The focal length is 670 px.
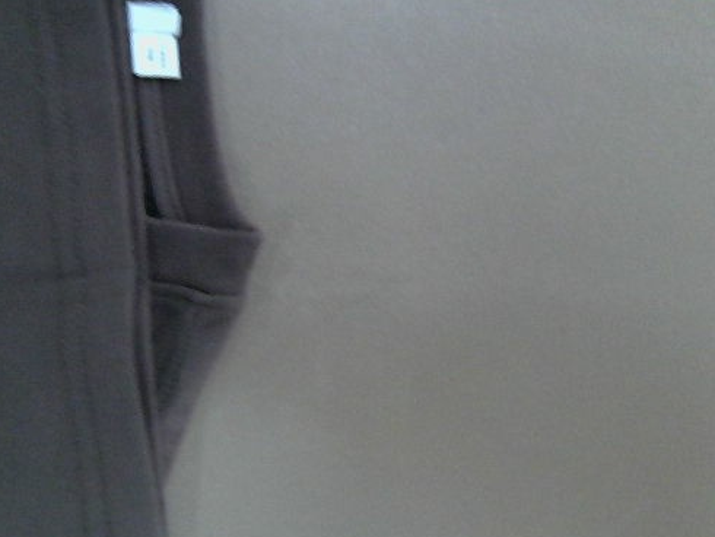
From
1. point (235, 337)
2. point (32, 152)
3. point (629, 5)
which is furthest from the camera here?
point (629, 5)

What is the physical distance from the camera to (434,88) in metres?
0.209

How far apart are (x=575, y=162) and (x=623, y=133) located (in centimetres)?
1.9

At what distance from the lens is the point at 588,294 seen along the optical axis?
0.225 m

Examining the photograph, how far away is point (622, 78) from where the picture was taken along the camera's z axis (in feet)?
0.733

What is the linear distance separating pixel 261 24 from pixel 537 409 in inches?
5.83

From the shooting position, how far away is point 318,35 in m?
0.199

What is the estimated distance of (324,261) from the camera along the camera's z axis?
203mm

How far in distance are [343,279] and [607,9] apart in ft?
0.398

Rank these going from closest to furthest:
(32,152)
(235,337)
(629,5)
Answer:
(32,152) < (235,337) < (629,5)

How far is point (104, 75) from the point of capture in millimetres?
180

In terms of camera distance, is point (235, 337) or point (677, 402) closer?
point (235, 337)

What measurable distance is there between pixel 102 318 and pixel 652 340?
177 mm

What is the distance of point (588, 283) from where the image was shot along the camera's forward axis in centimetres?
22.5

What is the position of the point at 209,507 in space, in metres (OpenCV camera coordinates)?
(-0.044, 0.071, 0.199)

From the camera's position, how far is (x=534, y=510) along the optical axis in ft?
0.740

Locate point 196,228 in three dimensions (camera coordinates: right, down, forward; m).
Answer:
(-0.046, -0.011, 0.191)

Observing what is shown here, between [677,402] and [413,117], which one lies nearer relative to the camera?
[413,117]

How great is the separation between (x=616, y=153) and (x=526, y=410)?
0.089 m

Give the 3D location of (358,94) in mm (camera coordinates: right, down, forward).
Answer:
(0, -52, 203)

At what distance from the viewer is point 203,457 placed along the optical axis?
198 millimetres

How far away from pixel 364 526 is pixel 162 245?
107 millimetres

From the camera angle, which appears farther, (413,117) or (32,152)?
(413,117)
